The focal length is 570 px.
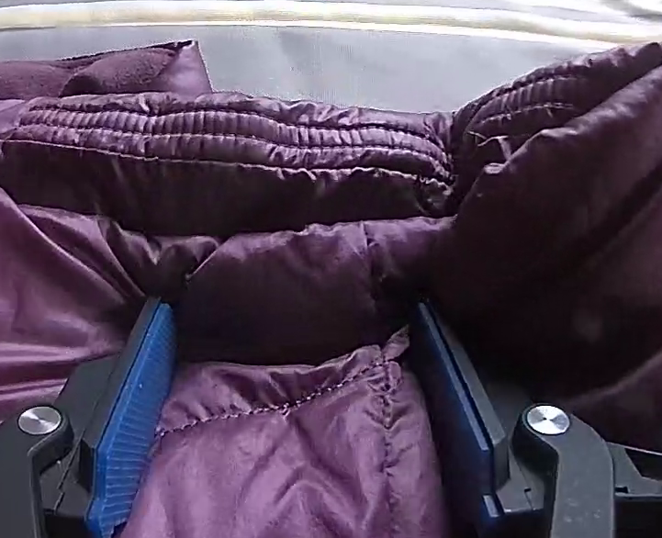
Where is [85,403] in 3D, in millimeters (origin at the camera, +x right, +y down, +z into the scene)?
(-37, 22, 81)

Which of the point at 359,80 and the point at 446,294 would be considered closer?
the point at 446,294

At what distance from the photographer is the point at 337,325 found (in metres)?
0.114

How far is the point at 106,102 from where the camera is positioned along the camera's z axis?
0.417 ft

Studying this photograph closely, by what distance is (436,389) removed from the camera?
0.099 meters

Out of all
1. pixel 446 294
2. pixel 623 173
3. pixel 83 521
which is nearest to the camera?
pixel 83 521

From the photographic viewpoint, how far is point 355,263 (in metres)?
0.111

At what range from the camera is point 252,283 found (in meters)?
0.113

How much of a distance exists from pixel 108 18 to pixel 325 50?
9.9 centimetres

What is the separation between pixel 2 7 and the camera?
224mm

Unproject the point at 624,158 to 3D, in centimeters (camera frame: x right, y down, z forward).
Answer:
(5.1, -1.7, 8.7)

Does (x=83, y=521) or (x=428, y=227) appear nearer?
(x=83, y=521)

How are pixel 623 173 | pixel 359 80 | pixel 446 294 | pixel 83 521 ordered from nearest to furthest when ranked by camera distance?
1. pixel 83 521
2. pixel 623 173
3. pixel 446 294
4. pixel 359 80

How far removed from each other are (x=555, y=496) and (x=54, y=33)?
9.73 inches

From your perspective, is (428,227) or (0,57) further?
(0,57)

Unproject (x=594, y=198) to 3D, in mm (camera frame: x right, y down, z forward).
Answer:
(45, -11, 89)

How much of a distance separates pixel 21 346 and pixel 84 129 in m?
0.052

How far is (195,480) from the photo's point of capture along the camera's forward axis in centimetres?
9.1

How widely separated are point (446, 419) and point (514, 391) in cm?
1.2

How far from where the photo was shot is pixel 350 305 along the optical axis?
11.2cm

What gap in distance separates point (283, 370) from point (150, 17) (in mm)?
178

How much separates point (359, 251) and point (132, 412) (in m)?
0.052

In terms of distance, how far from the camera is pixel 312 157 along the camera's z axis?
0.118 metres
